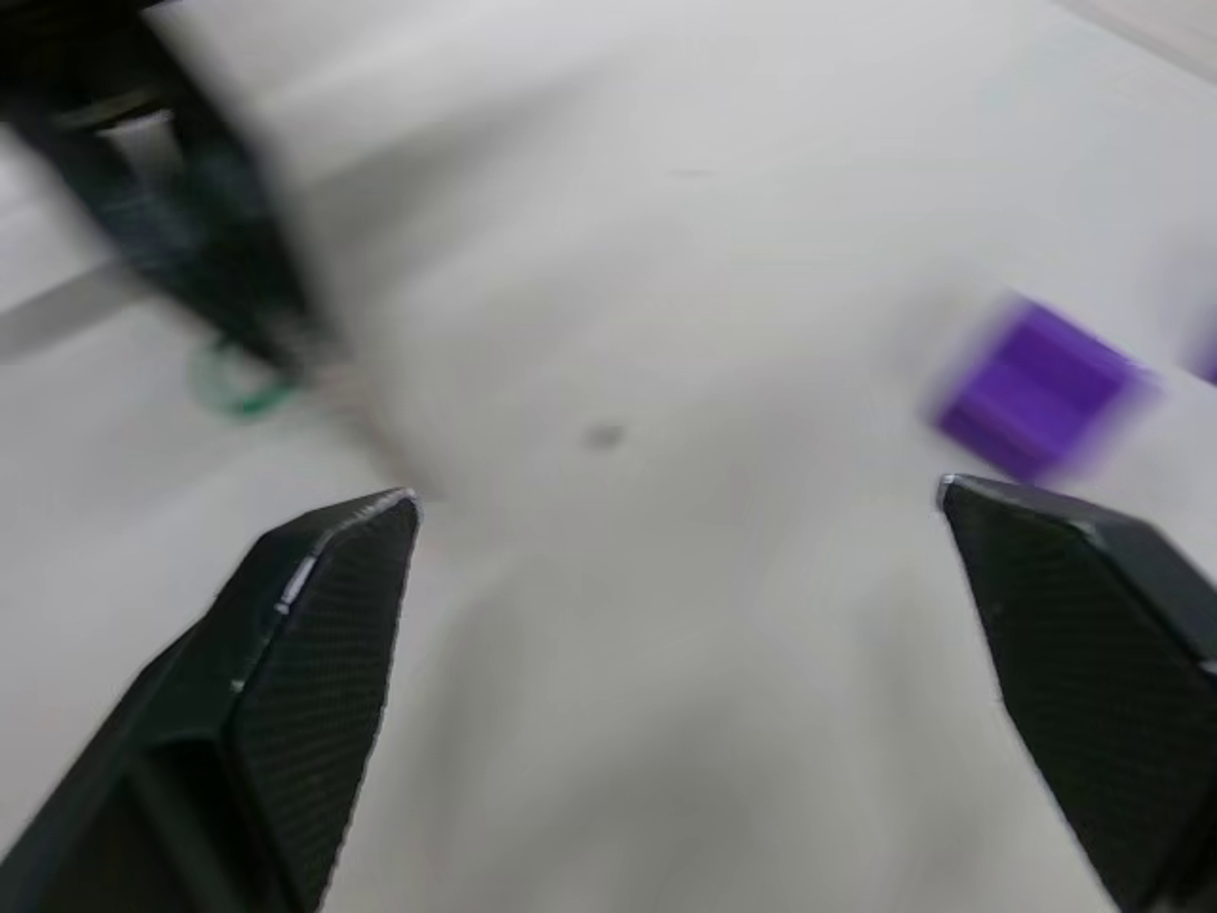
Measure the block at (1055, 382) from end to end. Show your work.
Actual size ≈ 3.5 cm
Edges: (996, 464), (1090, 335)
Size in the image = sqrt((1090 - 996)^2 + (464 - 335)^2) = 160 px
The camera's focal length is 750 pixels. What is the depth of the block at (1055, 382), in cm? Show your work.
Depth = focal length * actual size / size in the image = 750 * 3.5 / 160 = 16.4 cm
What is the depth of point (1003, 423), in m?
0.152
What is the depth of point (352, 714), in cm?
7.8
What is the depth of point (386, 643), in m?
0.092
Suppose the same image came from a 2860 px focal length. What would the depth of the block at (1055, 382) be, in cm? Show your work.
Depth = focal length * actual size / size in the image = 2860 * 3.5 / 160 = 62.6 cm
